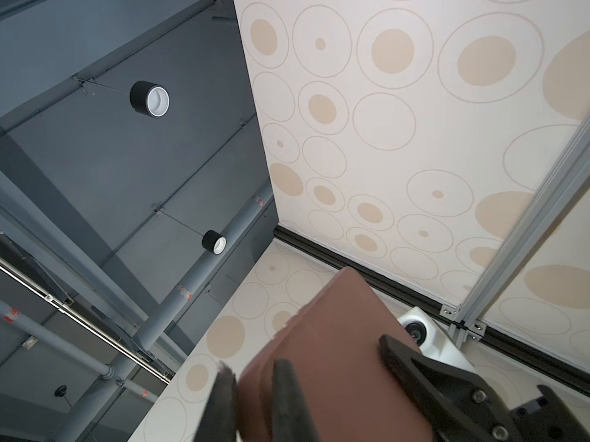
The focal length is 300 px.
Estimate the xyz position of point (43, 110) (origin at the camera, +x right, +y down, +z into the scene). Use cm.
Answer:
(-173.7, -70.8, 183.3)

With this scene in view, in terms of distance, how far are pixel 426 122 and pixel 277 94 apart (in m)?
0.28

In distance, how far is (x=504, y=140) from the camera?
449mm

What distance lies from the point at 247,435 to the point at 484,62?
1.524 ft

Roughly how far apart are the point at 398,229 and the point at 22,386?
3086 millimetres

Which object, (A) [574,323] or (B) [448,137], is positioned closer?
(B) [448,137]

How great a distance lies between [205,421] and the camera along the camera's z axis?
0.07 meters

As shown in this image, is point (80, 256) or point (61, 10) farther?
point (80, 256)

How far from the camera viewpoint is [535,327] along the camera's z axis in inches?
25.86

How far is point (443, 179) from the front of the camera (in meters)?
0.54

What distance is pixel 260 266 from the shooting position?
937 millimetres

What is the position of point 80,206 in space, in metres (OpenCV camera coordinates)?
(-1.754, -0.110, 2.247)

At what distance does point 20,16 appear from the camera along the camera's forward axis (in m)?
1.16

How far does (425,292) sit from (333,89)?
0.49 m

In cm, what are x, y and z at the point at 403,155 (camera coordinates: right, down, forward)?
(18.3, -10.8, 54.9)

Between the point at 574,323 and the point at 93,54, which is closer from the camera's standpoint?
the point at 574,323

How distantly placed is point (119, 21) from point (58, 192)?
4.276ft

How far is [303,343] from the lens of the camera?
12.7cm

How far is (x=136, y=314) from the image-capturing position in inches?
98.98

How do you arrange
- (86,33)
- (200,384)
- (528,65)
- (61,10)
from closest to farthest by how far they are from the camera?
(528,65) → (200,384) → (61,10) → (86,33)

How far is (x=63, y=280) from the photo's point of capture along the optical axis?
1886mm

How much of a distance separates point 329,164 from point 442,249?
10.64 inches

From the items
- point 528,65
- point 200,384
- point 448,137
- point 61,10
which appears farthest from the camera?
point 61,10
